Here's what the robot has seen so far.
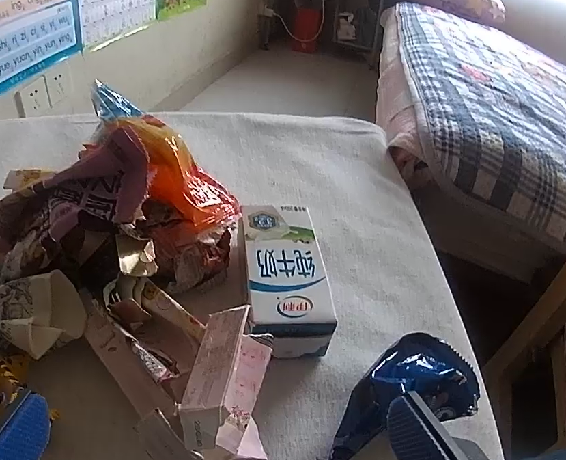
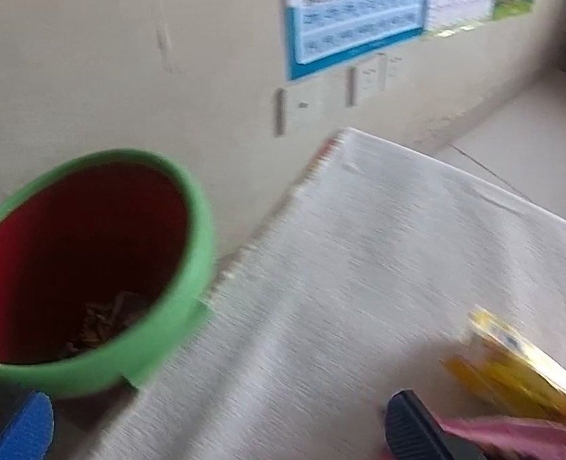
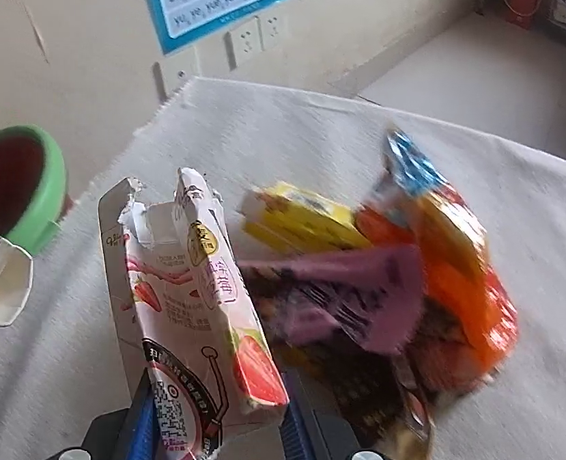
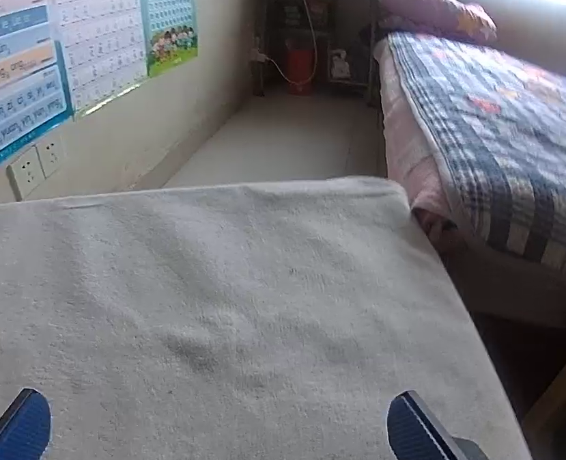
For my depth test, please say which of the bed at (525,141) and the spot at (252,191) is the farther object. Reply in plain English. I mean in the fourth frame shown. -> The bed at (525,141) is more distant.
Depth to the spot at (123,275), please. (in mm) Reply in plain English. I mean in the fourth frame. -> It's 342 mm away.
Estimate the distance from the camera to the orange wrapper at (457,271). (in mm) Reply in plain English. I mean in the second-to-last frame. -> The camera is 199 mm from the orange wrapper at (457,271).
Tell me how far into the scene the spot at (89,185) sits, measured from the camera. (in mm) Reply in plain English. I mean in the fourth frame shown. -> Somewhere near 1009 mm.
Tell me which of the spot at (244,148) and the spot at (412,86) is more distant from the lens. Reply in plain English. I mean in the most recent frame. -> The spot at (244,148) is farther.
